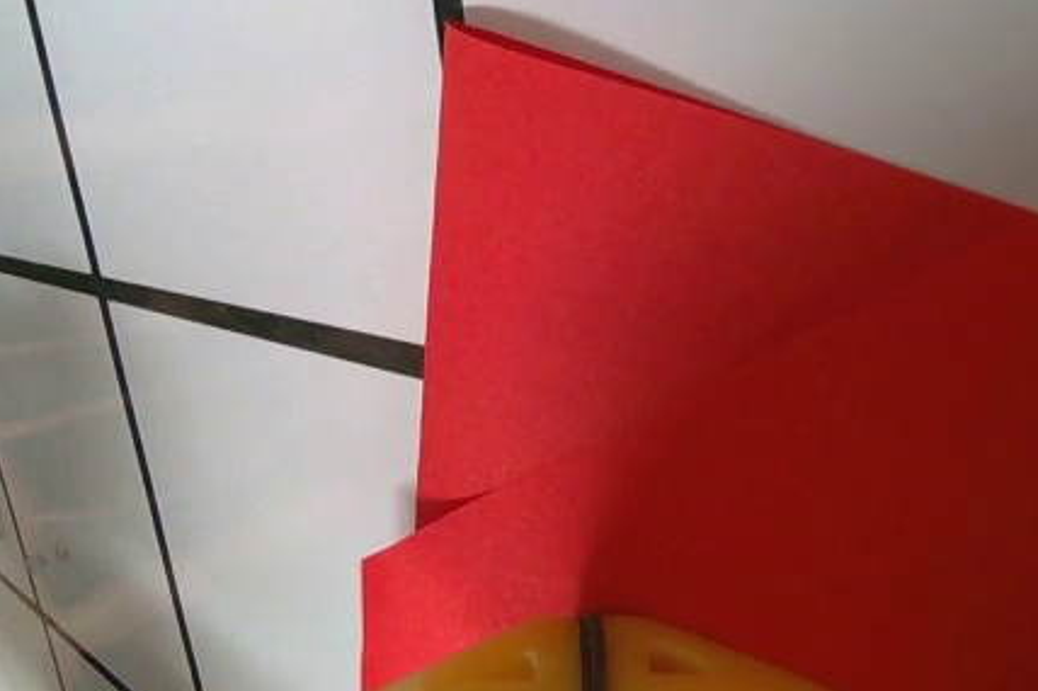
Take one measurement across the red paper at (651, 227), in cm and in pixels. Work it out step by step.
Physical size ≈ 2.8 cm
Opposite edges: (564, 58), (723, 366)
Size in pixels = √((723 - 564)² + (366 - 58)²) = 347 px
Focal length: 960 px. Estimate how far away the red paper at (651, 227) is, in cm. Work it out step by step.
Distance from the camera = focal length × physical size / size in pixels = 960 × 2.8 / 347 = 7.7 cm
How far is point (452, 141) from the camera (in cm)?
8.8
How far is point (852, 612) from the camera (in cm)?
7.2
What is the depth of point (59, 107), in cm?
15.2
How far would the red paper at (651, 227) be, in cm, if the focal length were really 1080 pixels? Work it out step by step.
Distance from the camera = focal length × physical size / size in pixels = 1080 × 2.8 / 347 = 8.7 cm
